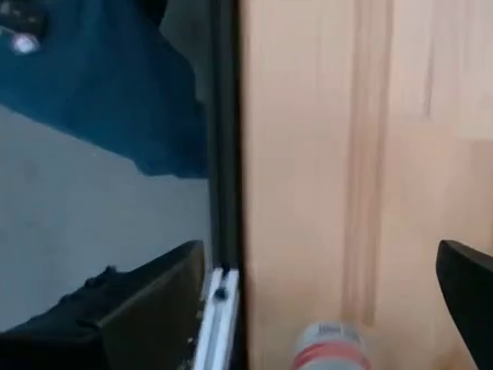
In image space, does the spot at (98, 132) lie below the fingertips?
No.
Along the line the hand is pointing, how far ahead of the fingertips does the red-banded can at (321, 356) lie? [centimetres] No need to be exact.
I'd say 8 cm.
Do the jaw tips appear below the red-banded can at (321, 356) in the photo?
No.
